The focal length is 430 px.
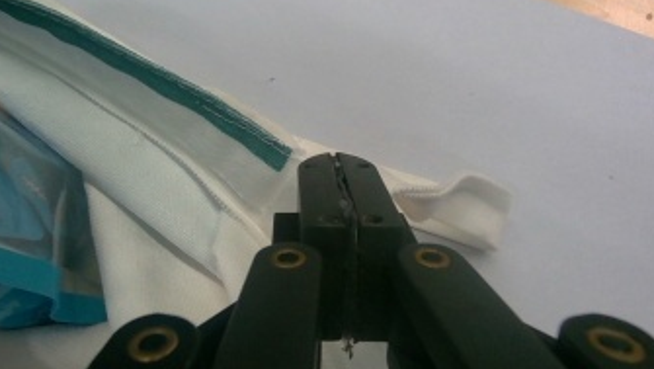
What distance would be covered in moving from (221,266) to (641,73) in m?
0.225

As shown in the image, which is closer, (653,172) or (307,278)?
(307,278)

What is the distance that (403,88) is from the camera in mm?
222

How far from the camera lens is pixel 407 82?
0.735 ft

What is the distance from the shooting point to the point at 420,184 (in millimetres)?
193

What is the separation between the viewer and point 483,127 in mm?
211

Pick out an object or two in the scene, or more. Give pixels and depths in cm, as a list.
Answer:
- tote bag (178, 186): 18.1 cm

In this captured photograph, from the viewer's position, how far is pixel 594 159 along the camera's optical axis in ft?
0.661

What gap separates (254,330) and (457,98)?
0.189 m

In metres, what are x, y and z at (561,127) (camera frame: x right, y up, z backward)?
(0.112, 0.027, -0.209)

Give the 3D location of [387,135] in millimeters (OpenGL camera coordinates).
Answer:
(29, 24, -210)

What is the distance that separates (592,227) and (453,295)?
0.153 meters

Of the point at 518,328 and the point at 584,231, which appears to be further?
the point at 584,231

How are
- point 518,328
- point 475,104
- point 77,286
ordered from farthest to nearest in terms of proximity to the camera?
point 475,104
point 77,286
point 518,328

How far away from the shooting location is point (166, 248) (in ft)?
0.580

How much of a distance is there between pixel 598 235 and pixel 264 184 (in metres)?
0.142

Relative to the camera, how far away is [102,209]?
18.0cm

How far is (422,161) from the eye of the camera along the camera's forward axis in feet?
0.668
